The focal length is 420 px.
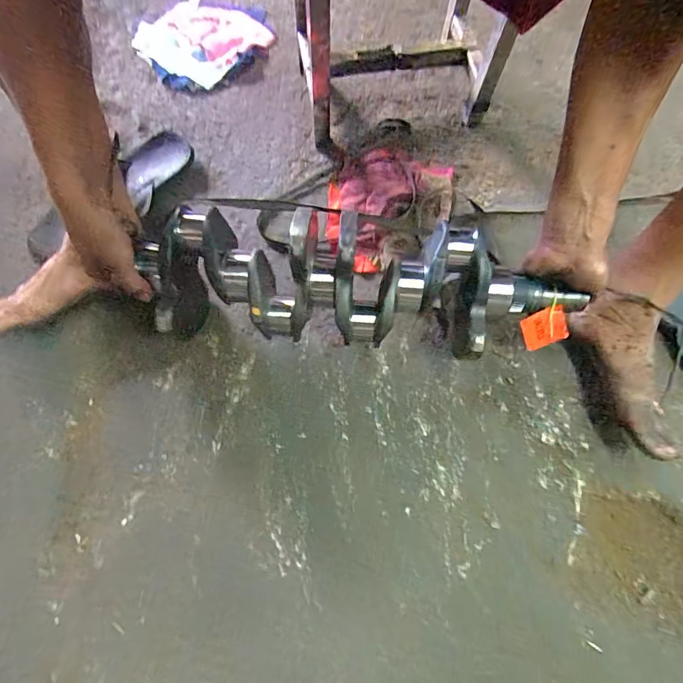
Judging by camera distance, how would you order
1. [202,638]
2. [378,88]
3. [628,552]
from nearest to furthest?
[202,638]
[628,552]
[378,88]

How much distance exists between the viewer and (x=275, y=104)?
28.85 inches

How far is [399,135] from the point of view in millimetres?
699

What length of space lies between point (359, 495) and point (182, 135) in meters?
0.638

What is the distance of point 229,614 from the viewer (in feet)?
1.585

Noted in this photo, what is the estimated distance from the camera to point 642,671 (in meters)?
0.478

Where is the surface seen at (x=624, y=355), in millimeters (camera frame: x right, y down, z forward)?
(343, 17, 508)

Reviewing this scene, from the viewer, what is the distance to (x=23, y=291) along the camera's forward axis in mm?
539

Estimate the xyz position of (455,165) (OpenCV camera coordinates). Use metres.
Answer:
(0.186, -0.287, 0.684)

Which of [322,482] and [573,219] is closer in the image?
[573,219]

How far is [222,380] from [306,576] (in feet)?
0.872

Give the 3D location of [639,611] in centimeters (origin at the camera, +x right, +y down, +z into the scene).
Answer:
(35.6, 32.3, 50.1)

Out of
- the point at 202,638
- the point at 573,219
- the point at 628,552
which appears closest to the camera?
the point at 573,219

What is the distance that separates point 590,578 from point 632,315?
322 millimetres

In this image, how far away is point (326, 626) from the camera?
48.3 cm

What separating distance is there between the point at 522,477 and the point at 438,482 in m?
0.109

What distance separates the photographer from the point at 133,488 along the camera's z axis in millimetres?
521

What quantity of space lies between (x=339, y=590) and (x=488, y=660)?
18.6 centimetres

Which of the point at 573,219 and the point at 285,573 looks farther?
the point at 285,573

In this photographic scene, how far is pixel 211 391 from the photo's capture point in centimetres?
56.5

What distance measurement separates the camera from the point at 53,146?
0.381m

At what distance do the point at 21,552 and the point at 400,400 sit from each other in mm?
494

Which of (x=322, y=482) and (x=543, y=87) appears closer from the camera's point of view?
(x=322, y=482)
